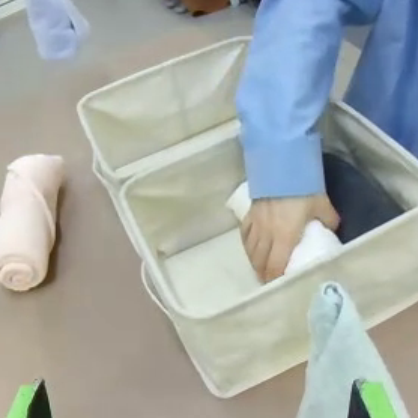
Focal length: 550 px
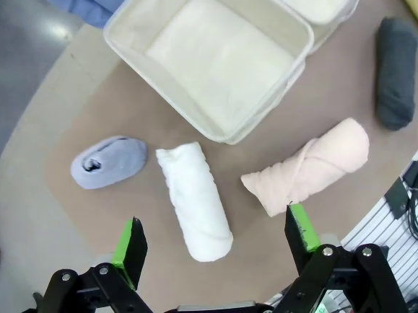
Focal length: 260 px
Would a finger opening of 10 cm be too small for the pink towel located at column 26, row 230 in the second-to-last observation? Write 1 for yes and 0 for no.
0

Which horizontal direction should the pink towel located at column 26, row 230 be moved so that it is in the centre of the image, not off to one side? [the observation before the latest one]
right

